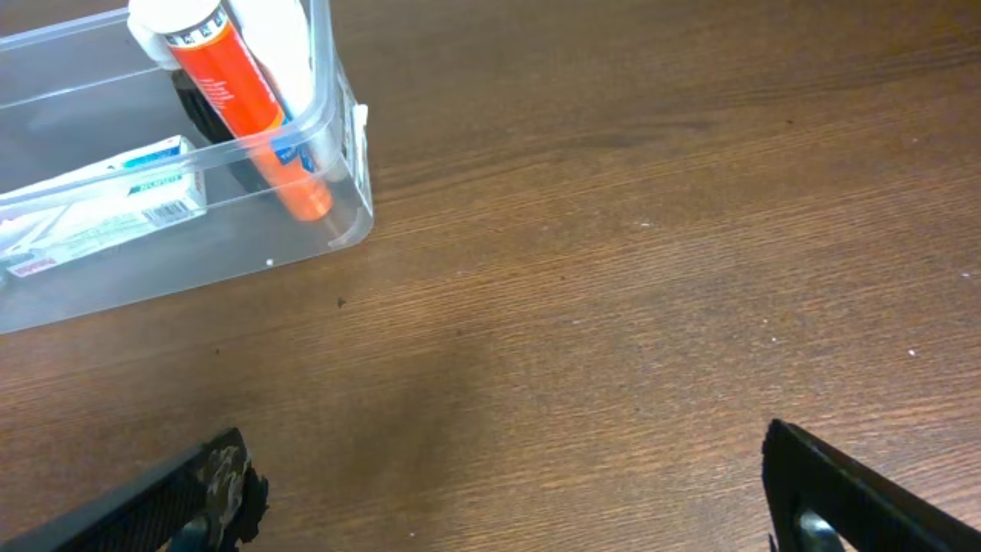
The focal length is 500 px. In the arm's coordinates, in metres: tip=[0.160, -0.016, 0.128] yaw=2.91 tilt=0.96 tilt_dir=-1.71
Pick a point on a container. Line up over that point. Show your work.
Container: at (89, 105)
Spot straight below the gripper: (528, 515)
Error right in the image ≈ -0.263 m
Error up in the image ≈ 0.229 m
Image right, in the arm's axes = (cos(yaw), sin(yaw)) = (cos(2.91), sin(2.91)) = (-0.973, 0.230)
Image up, in the arm's axes = (-sin(yaw), cos(yaw)) = (-0.230, -0.973)
Move = error right × image right + error up × image up = -0.263 × (-0.973, 0.230) + 0.229 × (-0.230, -0.973) = (0.203, -0.283) m
Goal = tip + move = (0.160, -0.016) + (0.203, -0.283) = (0.363, -0.299) m
Length of the move = √(0.203² + (-0.283)²) = 0.348 m
Lined up before the move (within 0.02 m)? 0.348 ≥ 0.02, so no
